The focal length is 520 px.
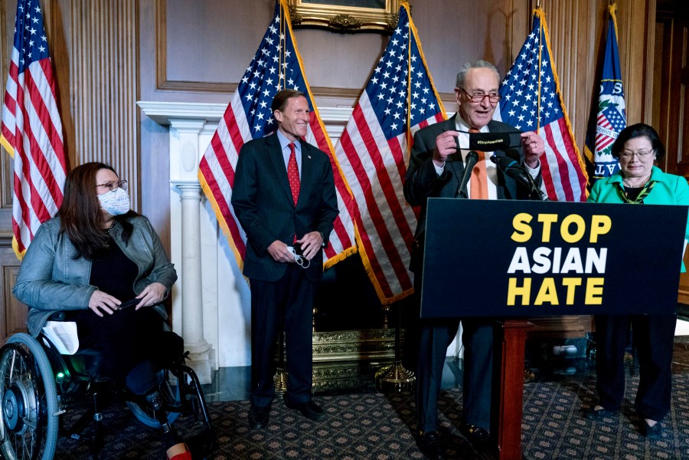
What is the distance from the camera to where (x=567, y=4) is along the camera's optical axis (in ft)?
12.4

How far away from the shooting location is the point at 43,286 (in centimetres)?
202

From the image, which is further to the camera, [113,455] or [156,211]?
[156,211]

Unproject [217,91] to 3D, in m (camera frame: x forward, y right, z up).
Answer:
(3.40, -0.83, 0.90)

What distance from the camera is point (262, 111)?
313 centimetres

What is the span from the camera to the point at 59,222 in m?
2.17

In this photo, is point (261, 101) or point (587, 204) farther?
point (261, 101)

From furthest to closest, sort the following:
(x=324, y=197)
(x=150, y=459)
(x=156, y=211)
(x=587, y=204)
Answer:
(x=156, y=211) > (x=324, y=197) > (x=150, y=459) > (x=587, y=204)

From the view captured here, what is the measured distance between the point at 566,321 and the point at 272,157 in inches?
101

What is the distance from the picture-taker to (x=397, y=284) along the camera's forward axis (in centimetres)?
330

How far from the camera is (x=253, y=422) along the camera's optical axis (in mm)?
2533

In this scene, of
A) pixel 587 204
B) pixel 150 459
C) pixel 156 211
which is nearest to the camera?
pixel 587 204

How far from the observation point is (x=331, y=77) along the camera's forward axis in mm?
3559

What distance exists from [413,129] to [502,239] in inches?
78.3

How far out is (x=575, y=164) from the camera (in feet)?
11.4

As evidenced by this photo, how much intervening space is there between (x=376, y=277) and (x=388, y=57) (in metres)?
1.40

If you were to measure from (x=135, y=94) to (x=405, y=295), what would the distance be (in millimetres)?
2132

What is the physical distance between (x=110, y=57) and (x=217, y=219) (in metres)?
1.20

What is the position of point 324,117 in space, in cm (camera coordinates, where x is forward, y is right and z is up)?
(336, -13, 72)

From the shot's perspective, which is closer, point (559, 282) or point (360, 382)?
point (559, 282)

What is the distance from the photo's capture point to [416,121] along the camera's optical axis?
3.33 m

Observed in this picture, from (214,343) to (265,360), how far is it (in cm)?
104

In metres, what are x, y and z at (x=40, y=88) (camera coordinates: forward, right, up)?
(3.09, -1.80, 0.84)
